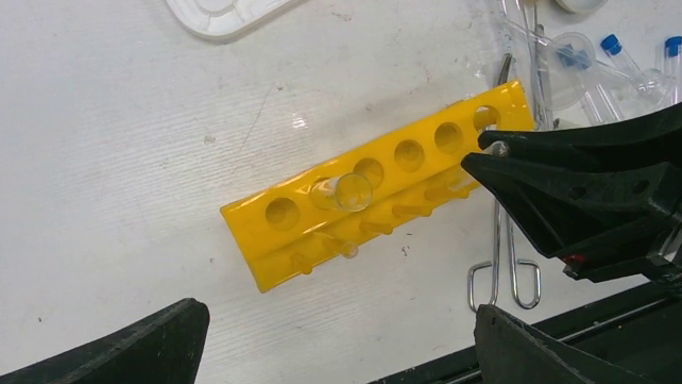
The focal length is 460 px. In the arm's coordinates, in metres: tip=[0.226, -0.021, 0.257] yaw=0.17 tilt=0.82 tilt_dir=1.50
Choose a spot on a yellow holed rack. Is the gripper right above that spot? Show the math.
Yellow holed rack: pixel (292, 235)
Where the gripper would land: (287, 259)
Gap right in the image ≈ 0.001 m
Gap up in the image ≈ 0.018 m
Image right, in the arm's axes = (cos(yaw), sin(yaw)) = (cos(0.17), sin(0.17)) = (0.986, 0.169)
Image up, in the arm's axes = (-sin(yaw), cos(yaw)) = (-0.169, 0.986)
Move = gap right × image right + gap up × image up = 0.001 × (0.986, 0.169) + 0.018 × (-0.169, 0.986) = (-0.002, 0.018) m
Target = tip + move = (0.226, -0.021) + (-0.002, 0.018) = (0.224, -0.003) m
Distance to move = √((-0.002)² + 0.018²) = 0.018 m
Lined up (within 0.02 m)? 0.018 < 0.02, so yes
